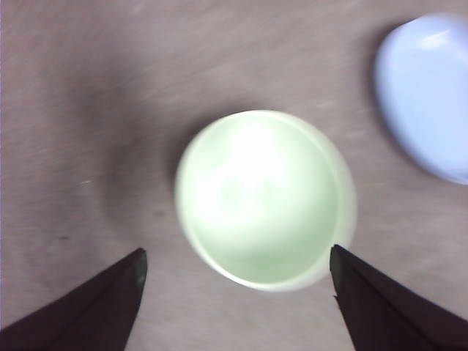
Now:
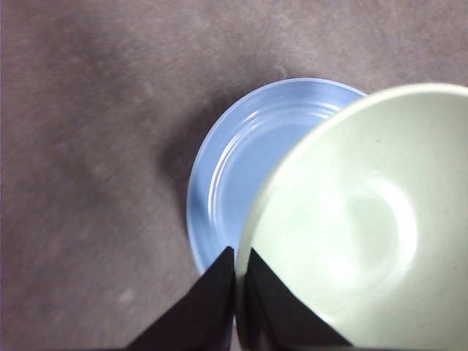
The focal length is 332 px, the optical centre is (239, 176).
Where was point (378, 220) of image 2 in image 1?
out of view
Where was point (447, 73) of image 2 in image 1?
out of view
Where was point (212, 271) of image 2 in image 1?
on the gripper
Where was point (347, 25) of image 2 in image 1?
out of view
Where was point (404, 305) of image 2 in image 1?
out of view
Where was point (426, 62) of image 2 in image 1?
out of view
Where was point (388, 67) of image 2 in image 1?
out of view
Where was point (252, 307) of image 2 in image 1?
on the gripper
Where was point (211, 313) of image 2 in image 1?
on the gripper
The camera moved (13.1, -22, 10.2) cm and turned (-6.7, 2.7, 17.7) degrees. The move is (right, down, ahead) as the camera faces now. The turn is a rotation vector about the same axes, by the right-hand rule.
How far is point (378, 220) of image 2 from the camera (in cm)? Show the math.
Same point in image 1: out of view, so can't triangulate
Depth by eye ≈ 15.9 cm
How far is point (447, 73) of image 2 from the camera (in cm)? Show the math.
Same point in image 1: out of view, so can't triangulate
Depth by eye ≈ 32.8 cm
